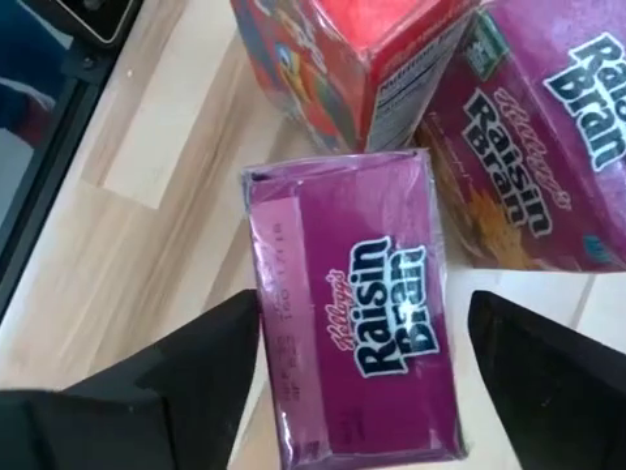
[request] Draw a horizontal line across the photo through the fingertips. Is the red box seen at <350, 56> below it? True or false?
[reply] False.
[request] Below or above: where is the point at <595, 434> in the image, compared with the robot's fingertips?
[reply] Below.
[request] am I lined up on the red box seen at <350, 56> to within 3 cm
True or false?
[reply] False
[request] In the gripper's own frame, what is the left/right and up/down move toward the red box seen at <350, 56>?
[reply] 0.4 cm left, 6.0 cm up.
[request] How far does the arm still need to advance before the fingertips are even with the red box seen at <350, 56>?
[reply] 1.0 cm forward.
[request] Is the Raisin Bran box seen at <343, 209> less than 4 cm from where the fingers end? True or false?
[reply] True
